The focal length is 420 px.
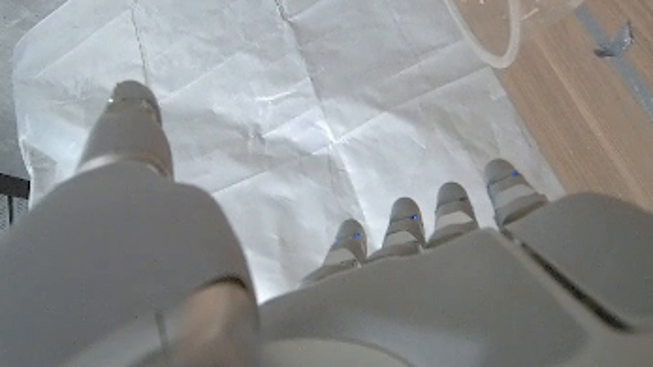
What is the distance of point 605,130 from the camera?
389 mm

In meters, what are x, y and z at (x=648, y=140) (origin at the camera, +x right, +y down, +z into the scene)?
(0.242, -0.032, 0.335)

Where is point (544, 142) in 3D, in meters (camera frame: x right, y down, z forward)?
(0.270, -0.050, 0.542)

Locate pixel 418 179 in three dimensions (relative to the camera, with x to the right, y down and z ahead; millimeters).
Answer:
(125, -7, 594)

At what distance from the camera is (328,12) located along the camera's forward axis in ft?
2.367

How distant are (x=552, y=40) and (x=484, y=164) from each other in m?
0.198

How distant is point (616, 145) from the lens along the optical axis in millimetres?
384

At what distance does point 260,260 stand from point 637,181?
1.424 ft

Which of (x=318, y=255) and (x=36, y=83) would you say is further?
(x=36, y=83)

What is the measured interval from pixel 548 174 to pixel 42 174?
0.905 meters

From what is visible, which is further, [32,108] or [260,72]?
[32,108]

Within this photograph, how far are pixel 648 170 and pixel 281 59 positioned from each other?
533mm

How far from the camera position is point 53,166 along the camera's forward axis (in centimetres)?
82.3

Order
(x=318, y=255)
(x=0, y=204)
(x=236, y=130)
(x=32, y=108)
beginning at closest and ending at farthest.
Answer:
(x=318, y=255), (x=236, y=130), (x=32, y=108), (x=0, y=204)

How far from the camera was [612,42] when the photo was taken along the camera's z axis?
1.052 feet

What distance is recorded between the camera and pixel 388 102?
2.090ft

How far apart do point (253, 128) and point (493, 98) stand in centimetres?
37.4

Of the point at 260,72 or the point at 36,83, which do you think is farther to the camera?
the point at 36,83

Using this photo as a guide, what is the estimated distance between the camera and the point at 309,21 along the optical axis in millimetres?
728

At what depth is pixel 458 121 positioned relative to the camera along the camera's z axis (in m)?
0.602

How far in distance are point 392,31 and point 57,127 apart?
701mm

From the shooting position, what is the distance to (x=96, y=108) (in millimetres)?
814

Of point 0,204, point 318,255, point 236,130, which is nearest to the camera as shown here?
point 318,255
